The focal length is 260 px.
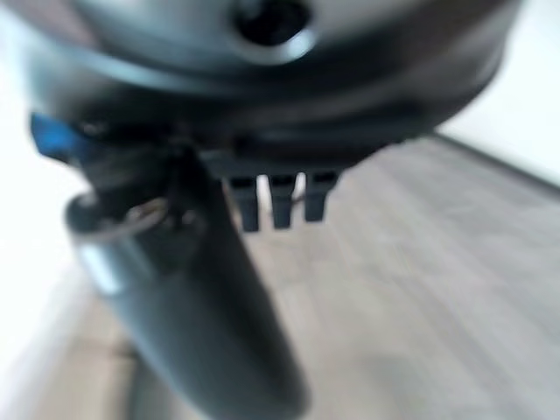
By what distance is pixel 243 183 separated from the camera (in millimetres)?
113

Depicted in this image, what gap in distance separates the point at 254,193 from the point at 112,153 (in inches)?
2.50

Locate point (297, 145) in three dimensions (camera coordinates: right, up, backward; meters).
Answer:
(0.004, 0.017, -0.060)

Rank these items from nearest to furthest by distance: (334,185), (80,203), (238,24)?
(238,24) → (80,203) → (334,185)

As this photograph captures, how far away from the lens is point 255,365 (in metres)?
0.074

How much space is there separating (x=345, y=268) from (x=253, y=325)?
0.664 metres

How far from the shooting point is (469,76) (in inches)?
1.94

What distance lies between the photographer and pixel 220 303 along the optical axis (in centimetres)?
6.7

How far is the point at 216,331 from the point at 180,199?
0.114 feet

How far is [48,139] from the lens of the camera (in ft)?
0.204

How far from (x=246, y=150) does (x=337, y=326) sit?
62.7 cm

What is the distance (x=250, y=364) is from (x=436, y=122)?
0.249 feet

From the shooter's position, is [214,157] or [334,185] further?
[334,185]

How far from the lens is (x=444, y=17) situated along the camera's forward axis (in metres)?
0.040

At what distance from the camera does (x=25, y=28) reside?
0.133ft

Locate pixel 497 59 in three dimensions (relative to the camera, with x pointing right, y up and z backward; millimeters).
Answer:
(42, 31, -50)

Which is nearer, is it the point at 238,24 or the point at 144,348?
the point at 238,24

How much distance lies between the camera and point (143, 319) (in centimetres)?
6.2

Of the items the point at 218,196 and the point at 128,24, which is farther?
the point at 218,196

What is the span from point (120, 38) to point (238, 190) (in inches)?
2.98

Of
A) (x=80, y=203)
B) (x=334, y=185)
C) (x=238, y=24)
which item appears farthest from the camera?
(x=334, y=185)

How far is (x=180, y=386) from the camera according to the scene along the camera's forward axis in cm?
7.4

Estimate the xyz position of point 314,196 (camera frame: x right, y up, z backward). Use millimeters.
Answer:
(16, 11, -123)
